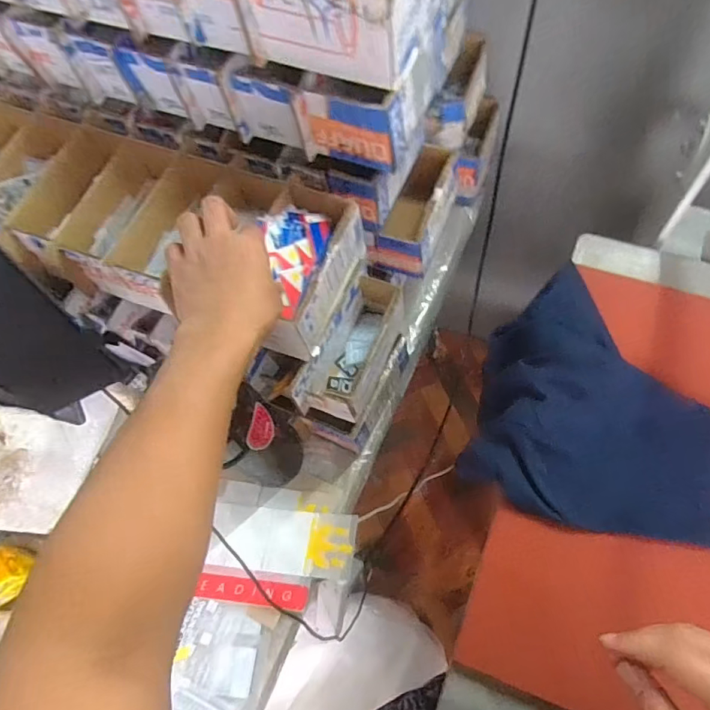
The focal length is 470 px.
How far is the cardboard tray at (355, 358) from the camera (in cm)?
54.7
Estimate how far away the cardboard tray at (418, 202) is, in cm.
60.7
